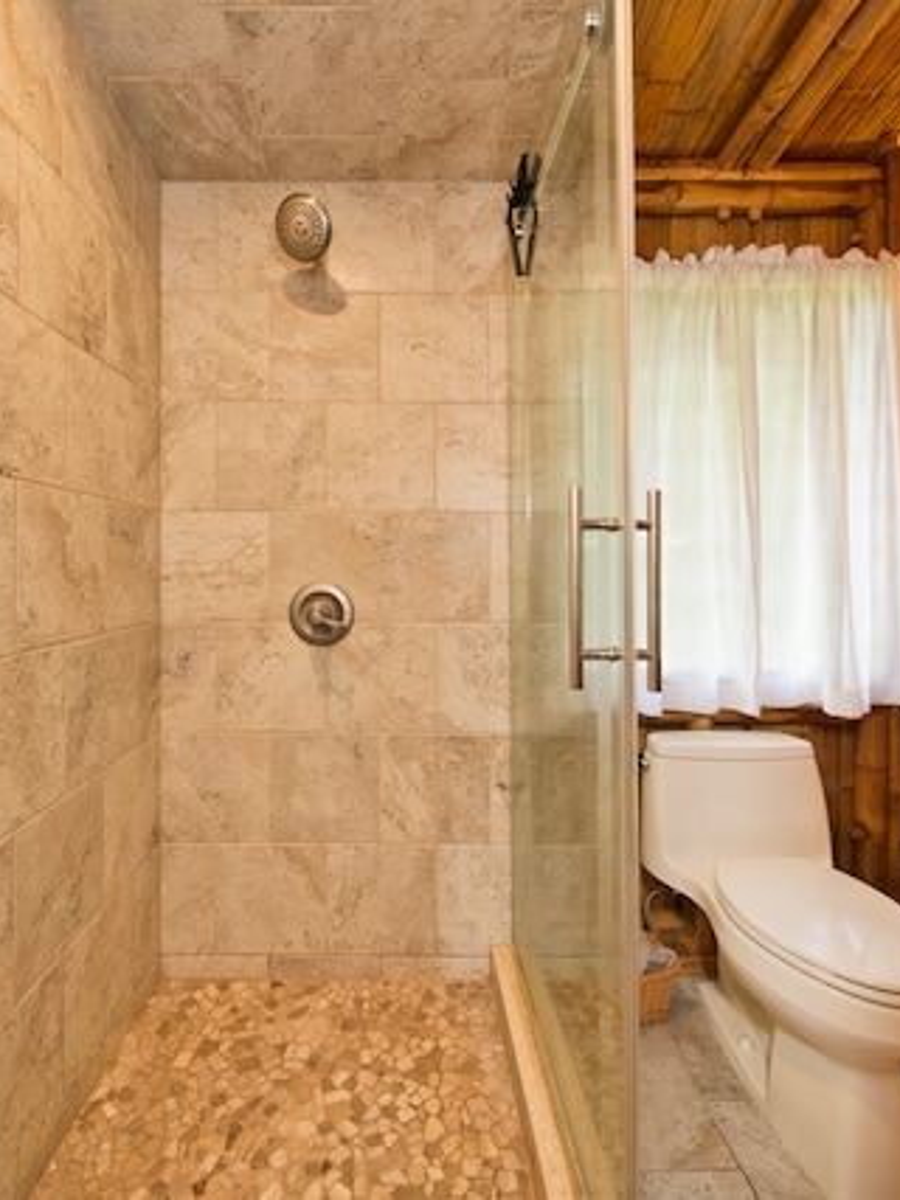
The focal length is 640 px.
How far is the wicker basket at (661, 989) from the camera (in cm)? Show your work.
Edges: (660, 967), (657, 1023)
Physical size ≈ 15.6 cm
Size in the image = sqrt((660 - 657)^2 + (1023 - 967)^2) = 56 px
Depth = focal length * physical size / size in the image = 640 * 15.6 / 56 = 178.3 cm
